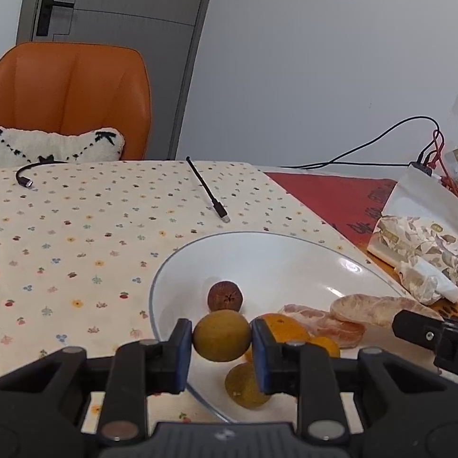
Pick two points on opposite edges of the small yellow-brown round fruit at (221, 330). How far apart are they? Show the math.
Physical span ≈ 2.3 cm
Edge pixels: (221, 310), (221, 361)
Apparent span = 361 - 310 = 51 px
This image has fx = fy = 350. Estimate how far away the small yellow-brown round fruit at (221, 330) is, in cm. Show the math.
Depth = focal length * physical span / apparent span = 350 * 2.3 / 51 = 15.8 cm
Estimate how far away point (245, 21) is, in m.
1.266
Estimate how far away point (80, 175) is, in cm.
42.4
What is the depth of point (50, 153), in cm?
69.8
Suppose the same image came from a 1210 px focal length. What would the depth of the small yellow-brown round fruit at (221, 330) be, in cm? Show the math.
Depth = focal length * physical span / apparent span = 1210 * 2.3 / 51 = 54.6 cm
